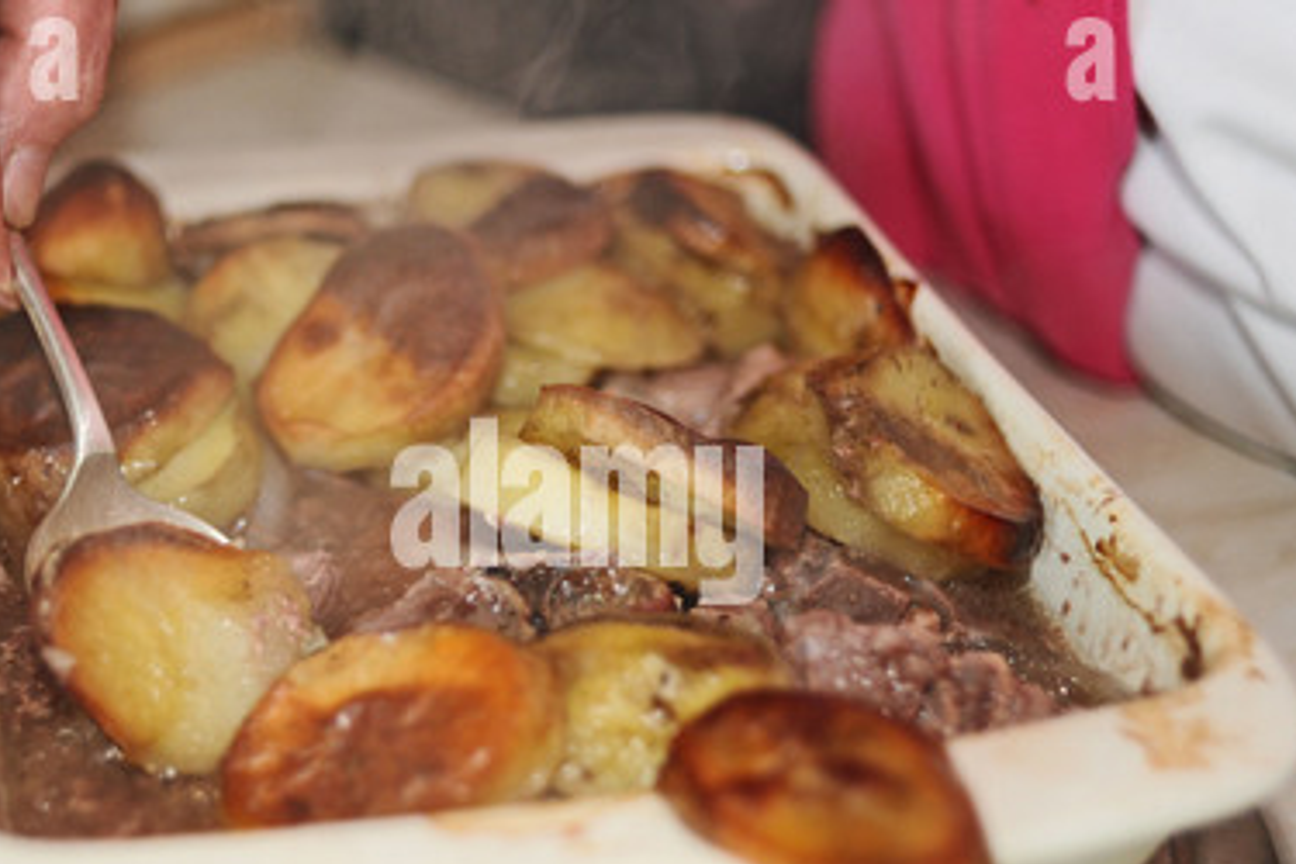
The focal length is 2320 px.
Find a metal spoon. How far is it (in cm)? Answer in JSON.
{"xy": [91, 433], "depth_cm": 47.5}
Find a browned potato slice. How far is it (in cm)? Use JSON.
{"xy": [395, 730], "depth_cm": 40.5}
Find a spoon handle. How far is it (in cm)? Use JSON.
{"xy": [60, 357], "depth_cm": 48.6}
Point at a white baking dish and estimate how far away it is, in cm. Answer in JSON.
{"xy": [613, 855], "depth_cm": 38.0}
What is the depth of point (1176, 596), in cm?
43.9
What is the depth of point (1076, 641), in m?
0.47
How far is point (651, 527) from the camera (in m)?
0.45
